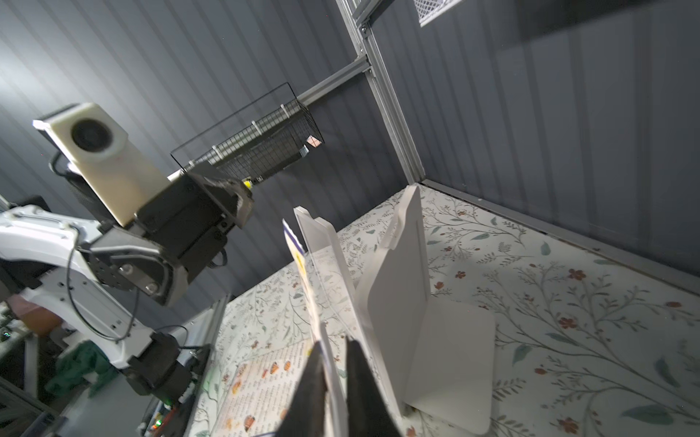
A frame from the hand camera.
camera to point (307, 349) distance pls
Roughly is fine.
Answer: ~0.46 metres
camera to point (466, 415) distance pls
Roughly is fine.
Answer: ~0.27 metres
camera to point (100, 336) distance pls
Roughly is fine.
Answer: ~0.43 metres
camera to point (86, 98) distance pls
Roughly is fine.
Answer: ~0.59 metres
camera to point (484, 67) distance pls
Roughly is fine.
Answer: ~0.41 metres
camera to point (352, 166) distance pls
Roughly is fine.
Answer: ~0.77 metres
